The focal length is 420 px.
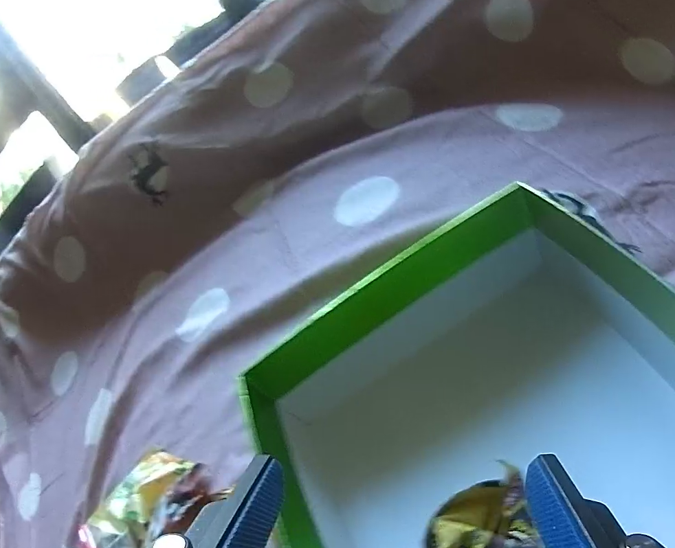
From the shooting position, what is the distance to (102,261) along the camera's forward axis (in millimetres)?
578

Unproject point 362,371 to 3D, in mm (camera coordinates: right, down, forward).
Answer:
(15, 61, 261)

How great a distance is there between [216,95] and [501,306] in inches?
18.88

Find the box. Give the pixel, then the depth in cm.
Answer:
(383, 286), 23.6 cm

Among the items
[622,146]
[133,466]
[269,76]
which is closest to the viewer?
[622,146]

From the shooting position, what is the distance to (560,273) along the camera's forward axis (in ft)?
0.791

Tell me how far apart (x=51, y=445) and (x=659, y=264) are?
0.702m

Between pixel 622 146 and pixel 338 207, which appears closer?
pixel 622 146

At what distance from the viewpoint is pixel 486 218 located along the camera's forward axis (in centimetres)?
23.2

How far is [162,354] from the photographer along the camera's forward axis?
1.392 feet

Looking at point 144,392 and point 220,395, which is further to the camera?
point 144,392

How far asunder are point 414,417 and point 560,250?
0.132 m

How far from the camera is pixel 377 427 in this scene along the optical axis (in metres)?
0.244

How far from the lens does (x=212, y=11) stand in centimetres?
104.4

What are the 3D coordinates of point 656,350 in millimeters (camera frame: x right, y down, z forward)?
(160, 33, 168)

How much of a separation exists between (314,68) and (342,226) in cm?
25.4

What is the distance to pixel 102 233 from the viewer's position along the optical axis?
569mm

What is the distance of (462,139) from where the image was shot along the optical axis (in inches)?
16.00
